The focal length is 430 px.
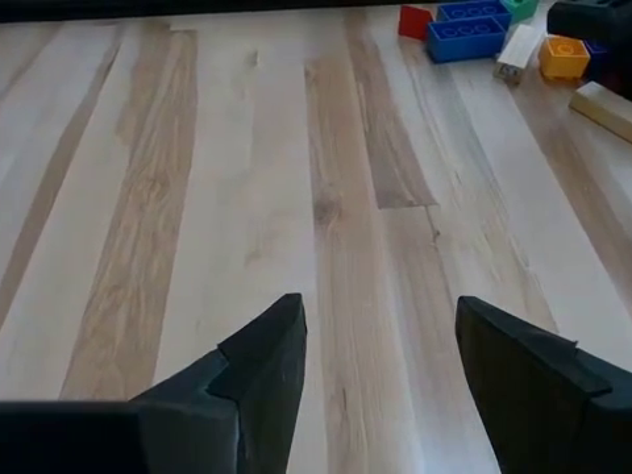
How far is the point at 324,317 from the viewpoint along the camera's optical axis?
9.43 inches

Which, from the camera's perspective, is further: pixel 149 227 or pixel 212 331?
pixel 149 227

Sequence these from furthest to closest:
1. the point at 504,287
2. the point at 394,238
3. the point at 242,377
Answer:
the point at 394,238
the point at 504,287
the point at 242,377

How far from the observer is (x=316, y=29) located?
17.08 inches

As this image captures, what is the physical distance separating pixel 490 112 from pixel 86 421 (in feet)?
1.20

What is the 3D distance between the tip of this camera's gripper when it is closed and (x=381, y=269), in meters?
0.15

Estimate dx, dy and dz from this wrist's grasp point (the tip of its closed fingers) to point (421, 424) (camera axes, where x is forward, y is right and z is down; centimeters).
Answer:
(9.4, 3.4, 7.2)

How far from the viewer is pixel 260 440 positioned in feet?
0.23

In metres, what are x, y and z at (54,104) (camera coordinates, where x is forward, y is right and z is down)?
(0.377, -0.223, -0.113)

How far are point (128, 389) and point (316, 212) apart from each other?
0.15m

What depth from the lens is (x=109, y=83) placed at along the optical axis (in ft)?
1.29

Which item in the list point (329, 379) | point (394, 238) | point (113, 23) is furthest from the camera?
point (113, 23)

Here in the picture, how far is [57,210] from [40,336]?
0.317 feet

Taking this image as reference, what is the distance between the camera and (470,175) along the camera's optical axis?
299 mm

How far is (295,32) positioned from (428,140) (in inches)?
7.97

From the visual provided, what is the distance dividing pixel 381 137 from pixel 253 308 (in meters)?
0.17

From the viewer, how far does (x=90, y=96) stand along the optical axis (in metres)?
0.38

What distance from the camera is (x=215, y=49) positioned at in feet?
1.38

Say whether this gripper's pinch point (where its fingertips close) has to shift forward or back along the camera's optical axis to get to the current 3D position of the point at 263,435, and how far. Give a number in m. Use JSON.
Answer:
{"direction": "back", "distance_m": 0.037}

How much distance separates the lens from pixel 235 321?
0.792 feet

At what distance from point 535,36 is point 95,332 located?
0.43 m

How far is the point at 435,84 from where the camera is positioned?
0.37 metres

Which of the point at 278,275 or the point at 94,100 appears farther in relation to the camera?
the point at 94,100

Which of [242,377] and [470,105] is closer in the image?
[242,377]

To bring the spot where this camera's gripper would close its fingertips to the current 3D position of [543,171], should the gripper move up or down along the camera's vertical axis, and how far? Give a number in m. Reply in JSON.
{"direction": "up", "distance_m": 0.066}

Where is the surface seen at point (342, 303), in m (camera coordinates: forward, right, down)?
(0.244, 0.016, 0.038)

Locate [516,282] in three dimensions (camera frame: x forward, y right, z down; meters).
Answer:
(0.245, 0.119, 0.027)
